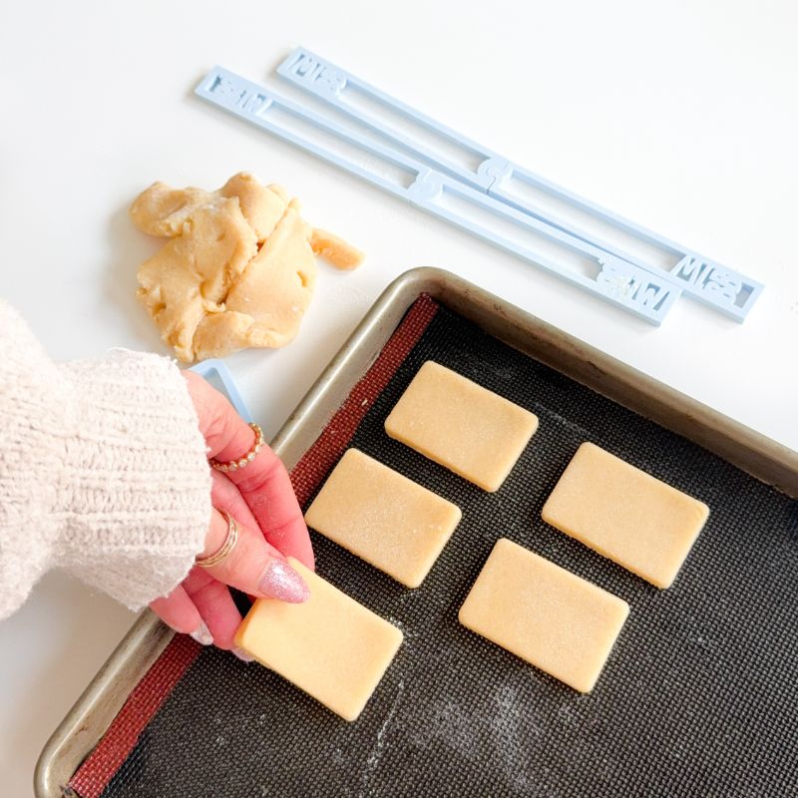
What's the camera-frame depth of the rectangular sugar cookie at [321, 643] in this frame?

That's 55.4 centimetres.

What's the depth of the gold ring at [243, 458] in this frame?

That's 54.8 centimetres.

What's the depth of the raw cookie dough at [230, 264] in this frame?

That's 61.8 centimetres.

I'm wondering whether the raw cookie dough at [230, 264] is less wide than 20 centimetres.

yes

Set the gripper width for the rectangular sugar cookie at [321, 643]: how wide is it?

About 4.0 centimetres.

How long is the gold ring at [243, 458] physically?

Probably 2.1 centimetres.

